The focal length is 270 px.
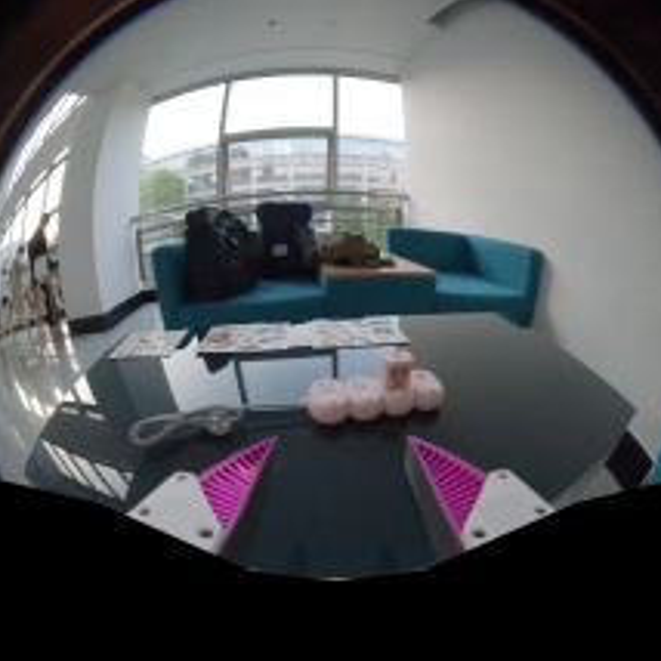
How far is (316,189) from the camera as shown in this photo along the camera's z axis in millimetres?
2728

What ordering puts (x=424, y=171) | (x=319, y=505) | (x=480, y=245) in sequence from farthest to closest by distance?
1. (x=424, y=171)
2. (x=480, y=245)
3. (x=319, y=505)

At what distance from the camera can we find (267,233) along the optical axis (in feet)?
4.407

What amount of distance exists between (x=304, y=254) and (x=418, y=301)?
57.9 cm

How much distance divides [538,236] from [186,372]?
162.6cm

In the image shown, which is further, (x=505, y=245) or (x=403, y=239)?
(x=403, y=239)

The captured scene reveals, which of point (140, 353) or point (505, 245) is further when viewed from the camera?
point (505, 245)

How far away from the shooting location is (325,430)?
1.097 ft

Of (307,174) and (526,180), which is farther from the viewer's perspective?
(307,174)

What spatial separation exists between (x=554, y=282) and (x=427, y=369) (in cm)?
113.5

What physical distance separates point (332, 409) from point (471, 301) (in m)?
1.010

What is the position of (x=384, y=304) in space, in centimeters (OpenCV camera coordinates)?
(21.0, -10.3, 103.9)

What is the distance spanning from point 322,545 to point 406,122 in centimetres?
354.7

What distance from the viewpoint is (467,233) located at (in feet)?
5.707

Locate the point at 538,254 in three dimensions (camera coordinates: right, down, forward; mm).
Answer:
(1090, -407, 1056)

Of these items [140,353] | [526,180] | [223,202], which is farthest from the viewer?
[223,202]

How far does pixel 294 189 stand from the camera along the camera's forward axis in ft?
9.171

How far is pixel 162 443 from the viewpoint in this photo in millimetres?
289

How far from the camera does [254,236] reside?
1307mm

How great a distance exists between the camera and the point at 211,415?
0.319 metres

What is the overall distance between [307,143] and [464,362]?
3.123 metres

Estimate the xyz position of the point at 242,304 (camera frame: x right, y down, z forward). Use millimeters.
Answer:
(-331, -100, 979)

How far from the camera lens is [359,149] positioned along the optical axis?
8.706 ft
